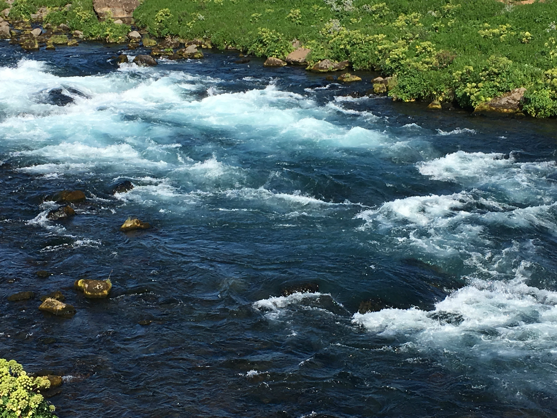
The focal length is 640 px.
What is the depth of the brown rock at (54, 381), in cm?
1307.0
